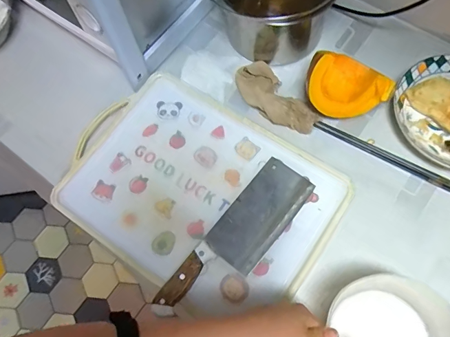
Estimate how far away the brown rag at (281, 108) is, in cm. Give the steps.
Edges: (240, 67), (308, 134)
Actual size ≈ 15.5 cm
Apparent size = sqrt((308 - 240)^2 + (134 - 67)^2) = 95 px
Focal length ≈ 390 px
Depth = focal length * actual size / apparent size = 390 * 15.5 / 95 = 63.6 cm
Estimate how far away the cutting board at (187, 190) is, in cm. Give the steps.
Edges: (82, 155), (302, 283)
Actual size ≈ 38.2 cm
Apparent size = sqrt((302 - 82)^2 + (283 - 155)^2) = 255 px
Depth = focal length * actual size / apparent size = 390 * 38.2 / 255 = 58.4 cm
